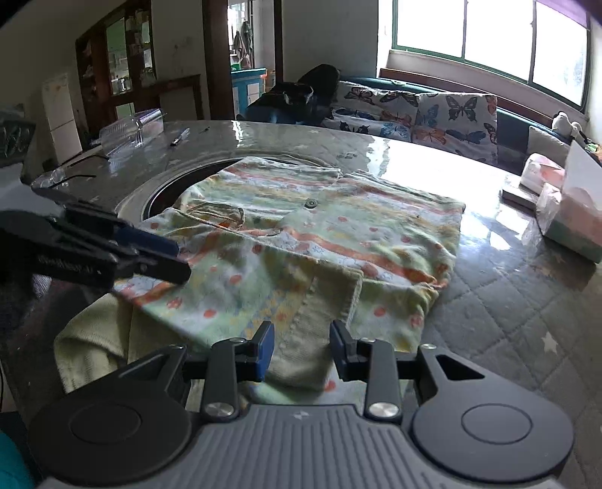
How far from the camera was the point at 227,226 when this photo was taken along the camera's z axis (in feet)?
0.920

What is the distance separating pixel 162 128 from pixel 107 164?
0.716 ft

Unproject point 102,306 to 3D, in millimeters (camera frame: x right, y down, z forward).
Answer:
(-142, 32, 159)

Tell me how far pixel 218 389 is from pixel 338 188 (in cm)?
30.3

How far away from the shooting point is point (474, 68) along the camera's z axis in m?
1.648

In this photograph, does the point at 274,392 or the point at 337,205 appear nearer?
the point at 274,392

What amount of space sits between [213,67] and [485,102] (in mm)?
2362

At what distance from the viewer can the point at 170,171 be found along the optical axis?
0.414 meters

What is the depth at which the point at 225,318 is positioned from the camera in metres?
0.179

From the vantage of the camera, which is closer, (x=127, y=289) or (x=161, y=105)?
(x=127, y=289)

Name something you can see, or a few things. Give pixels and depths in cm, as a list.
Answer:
- glossy table [489, 196]: 35.0 cm
- sleeve [320, 320]: 18.0 cm

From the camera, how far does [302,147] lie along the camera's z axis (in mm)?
470

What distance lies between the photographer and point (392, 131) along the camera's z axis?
1526 millimetres

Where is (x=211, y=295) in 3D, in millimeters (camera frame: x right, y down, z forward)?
(-64, 25, 191)

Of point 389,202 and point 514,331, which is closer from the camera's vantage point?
point 514,331

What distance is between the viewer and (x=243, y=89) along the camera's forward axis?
2998 millimetres

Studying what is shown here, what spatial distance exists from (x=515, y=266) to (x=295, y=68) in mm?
2280

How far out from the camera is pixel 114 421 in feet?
0.136
